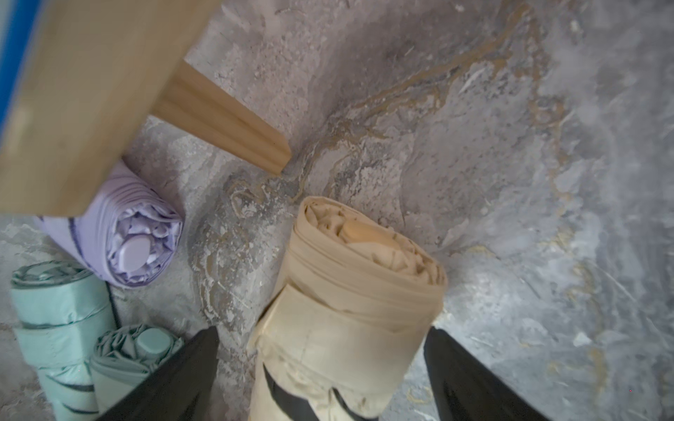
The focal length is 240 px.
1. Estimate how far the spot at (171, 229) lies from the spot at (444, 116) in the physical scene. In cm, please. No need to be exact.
16 cm
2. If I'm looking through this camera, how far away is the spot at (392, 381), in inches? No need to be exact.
3 in
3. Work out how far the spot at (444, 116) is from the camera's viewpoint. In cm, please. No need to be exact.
10 cm
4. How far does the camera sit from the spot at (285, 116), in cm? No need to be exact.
12 cm
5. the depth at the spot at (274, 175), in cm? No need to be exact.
13 cm
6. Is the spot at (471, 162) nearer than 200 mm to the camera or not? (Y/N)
Y
